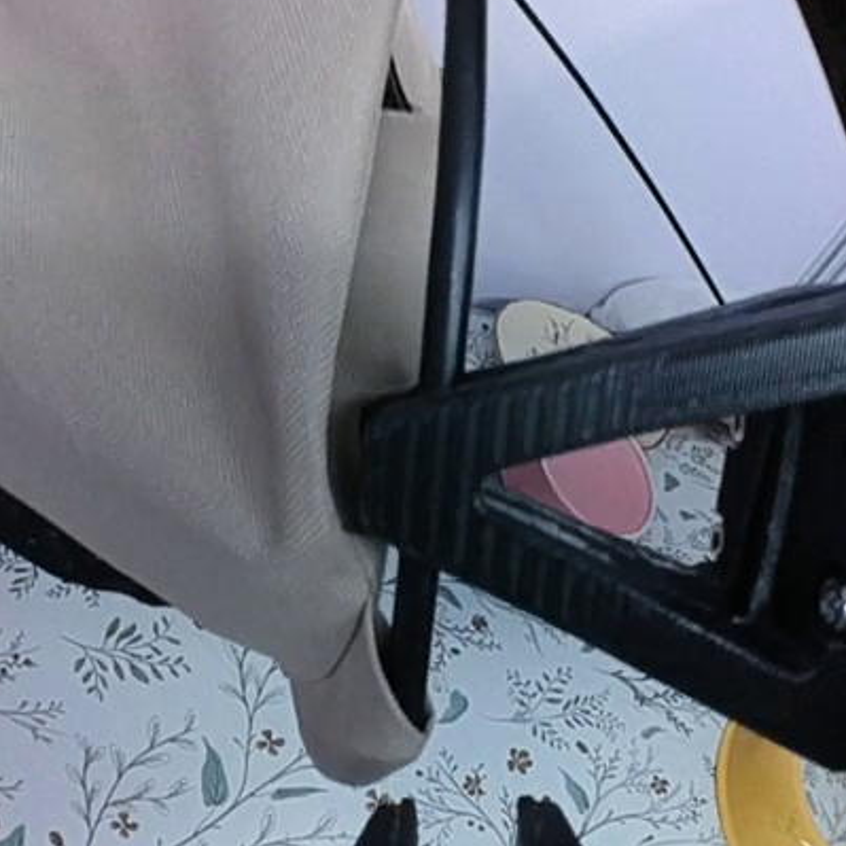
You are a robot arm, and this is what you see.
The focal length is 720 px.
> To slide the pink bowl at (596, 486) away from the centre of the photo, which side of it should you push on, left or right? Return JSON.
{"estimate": "left"}
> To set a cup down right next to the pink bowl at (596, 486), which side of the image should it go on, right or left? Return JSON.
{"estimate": "right"}
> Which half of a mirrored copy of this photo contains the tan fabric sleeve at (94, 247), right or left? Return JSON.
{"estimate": "right"}
